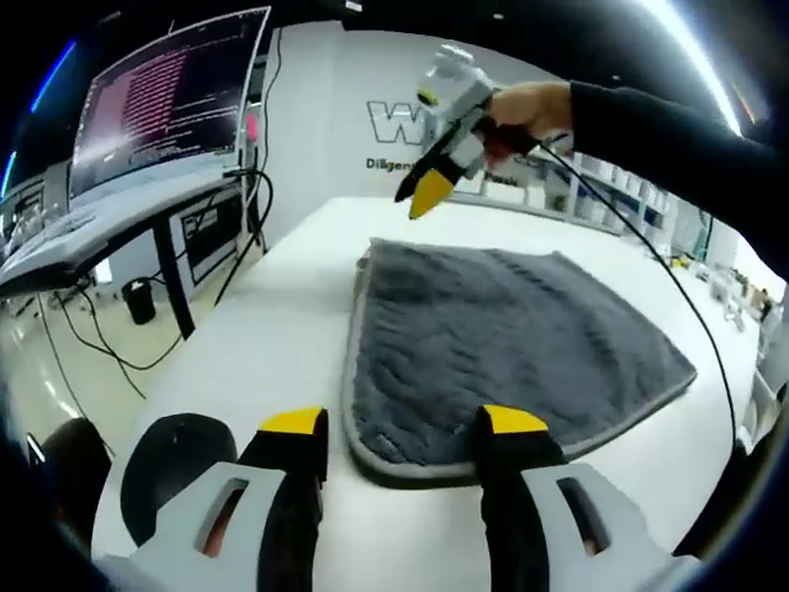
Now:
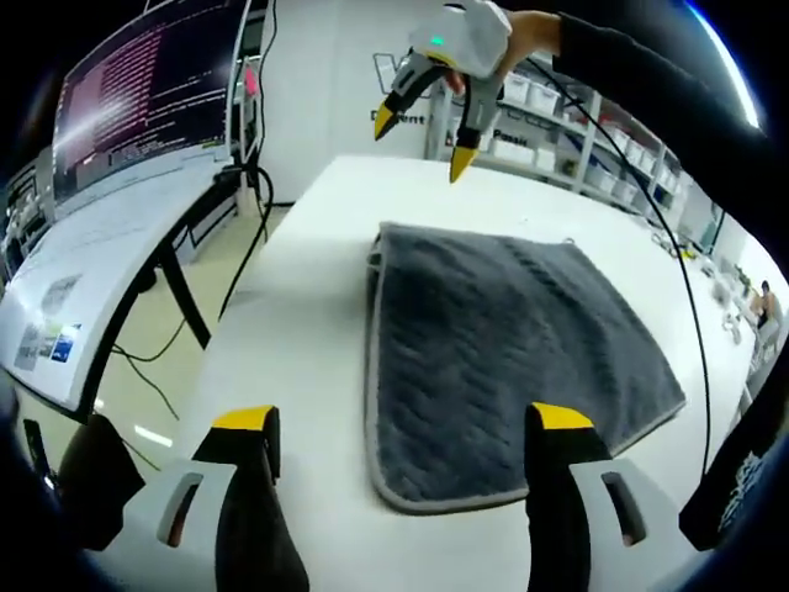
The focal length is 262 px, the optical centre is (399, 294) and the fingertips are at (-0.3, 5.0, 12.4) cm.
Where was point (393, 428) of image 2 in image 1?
[374, 390]
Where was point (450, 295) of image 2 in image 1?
[435, 288]
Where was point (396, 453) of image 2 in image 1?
[374, 410]
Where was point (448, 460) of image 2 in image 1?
[433, 421]
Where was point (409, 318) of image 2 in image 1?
[394, 303]
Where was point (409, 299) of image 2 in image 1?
[394, 291]
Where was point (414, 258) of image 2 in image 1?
[401, 261]
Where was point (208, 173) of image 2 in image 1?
[218, 173]
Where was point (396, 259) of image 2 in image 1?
[383, 262]
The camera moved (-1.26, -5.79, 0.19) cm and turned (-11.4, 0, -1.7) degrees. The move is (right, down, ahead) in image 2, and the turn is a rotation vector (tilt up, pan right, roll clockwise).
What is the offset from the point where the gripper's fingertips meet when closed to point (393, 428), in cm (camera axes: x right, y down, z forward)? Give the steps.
Match in image 1: (374, 390)
Lens distortion: too large to triangulate
Estimated depth ≈ 14.6 cm
Right of the camera ≈ -0.4 cm
Down from the camera ≈ 8.2 cm
Offset = (right, down, depth) − fingertips = (-0.4, 8.2, 14.6) − (-0.3, 5.0, 12.4) = (-0.1, 3.2, 2.2) cm
Would the fingertips close on that exact spot? no
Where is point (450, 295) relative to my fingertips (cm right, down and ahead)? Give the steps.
Match in image 1: (435, 288)
Lens distortion: small
Corrected for the turn = (435, 288) rotated by (11.4, 0, 1.7) degrees = (437, 236)
Parallax in y = 236 − 295 = -59 px
Pixels from centre = 236 − 294 = -58 px
Depth = (focal length × move down − pixels from centre × move ahead) ÷ parallax = (262 × (-5.79) − (-58) × 0.19) ÷ (-59) = (-1516.98 − (-11.02)) ÷ (-59) = -1505.96 ÷ (-59) = 25.5 cm
Right of the camera = (x − centre x) × depth ÷ focal length = (450 − 399) × 25.5 ÷ 262 = 5.0 cm
Down from the camera = (y − centre y) × depth ÷ focal length = (295 − 294) × 25.5 ÷ 262 = 0.1 cm
Offset = (right, down, depth) − fingertips = (5.0, 0.1, 25.5) − (-0.3, 5.0, 12.4) = (5.3, -4.9, 13.1) cm
Would the fingertips close on that exact spot? no
